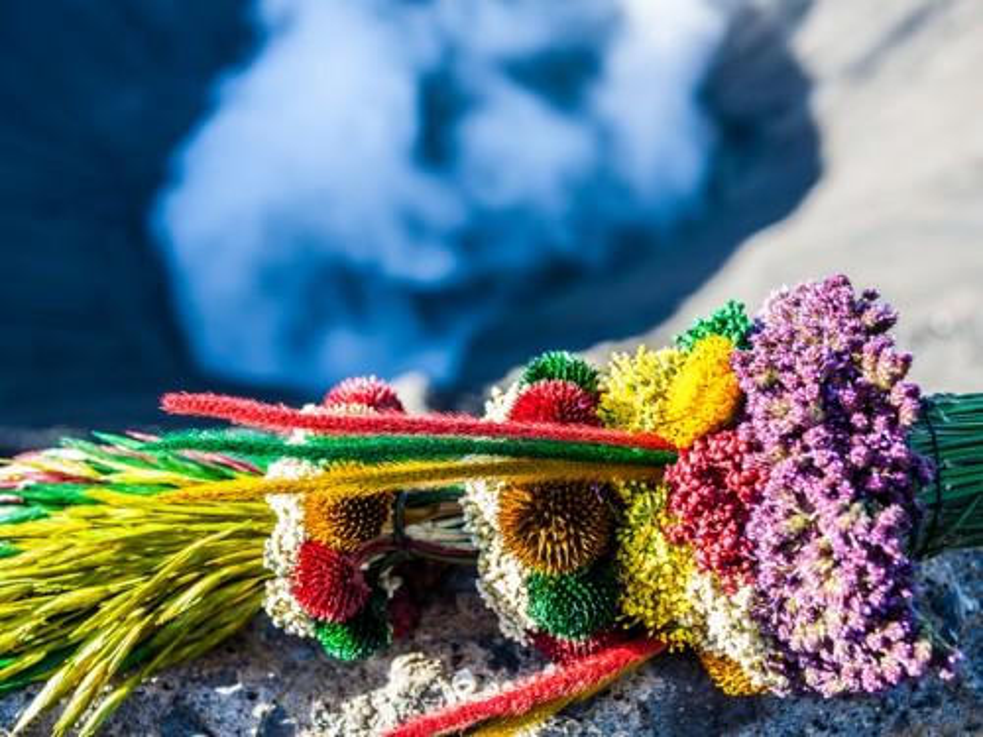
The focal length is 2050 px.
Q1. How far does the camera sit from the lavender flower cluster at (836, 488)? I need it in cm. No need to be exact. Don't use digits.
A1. sixty-eight centimetres

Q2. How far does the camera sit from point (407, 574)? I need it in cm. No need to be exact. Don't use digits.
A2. seventy-eight centimetres

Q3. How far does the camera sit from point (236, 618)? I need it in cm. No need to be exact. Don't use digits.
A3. seventy-seven centimetres

